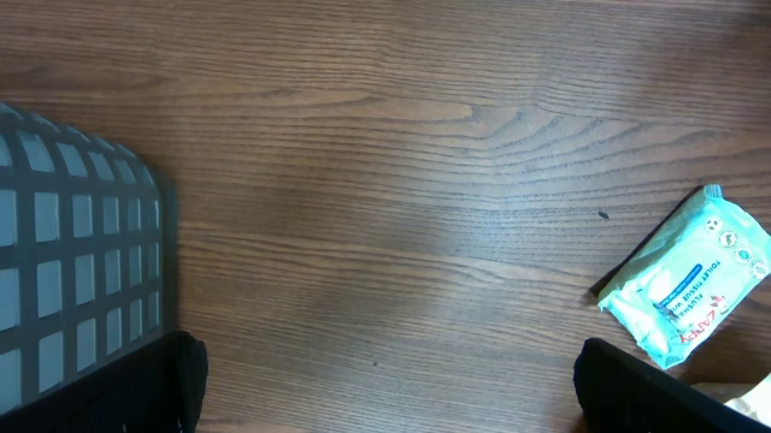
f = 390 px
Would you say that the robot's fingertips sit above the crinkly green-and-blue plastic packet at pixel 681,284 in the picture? No.
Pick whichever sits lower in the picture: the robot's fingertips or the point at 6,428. The point at 6,428 is lower in the picture.
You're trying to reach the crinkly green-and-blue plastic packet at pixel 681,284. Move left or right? Right, as far as I can tell.
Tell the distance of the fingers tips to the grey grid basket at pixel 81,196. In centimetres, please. It's 20.8cm.
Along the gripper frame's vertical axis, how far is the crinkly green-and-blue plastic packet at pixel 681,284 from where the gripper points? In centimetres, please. It's 9.4cm down in the gripper's frame.
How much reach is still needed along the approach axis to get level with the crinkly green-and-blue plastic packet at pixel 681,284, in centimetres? Around 15.8cm to go.
